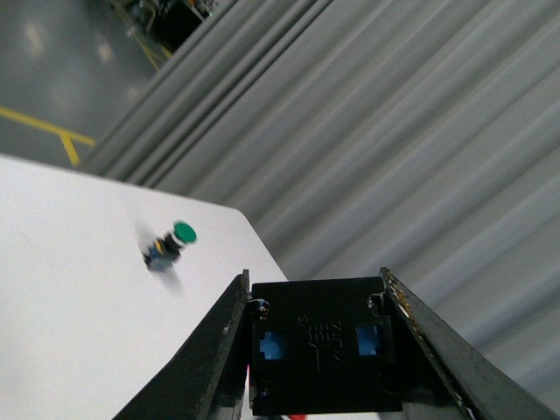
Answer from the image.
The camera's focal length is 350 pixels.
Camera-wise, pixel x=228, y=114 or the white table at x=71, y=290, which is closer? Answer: The white table at x=71, y=290.
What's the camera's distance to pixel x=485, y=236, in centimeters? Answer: Approx. 88.3 centimeters.
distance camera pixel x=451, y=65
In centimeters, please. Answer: Approx. 93.4 centimeters.
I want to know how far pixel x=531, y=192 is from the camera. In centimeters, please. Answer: Approx. 87.3 centimeters.
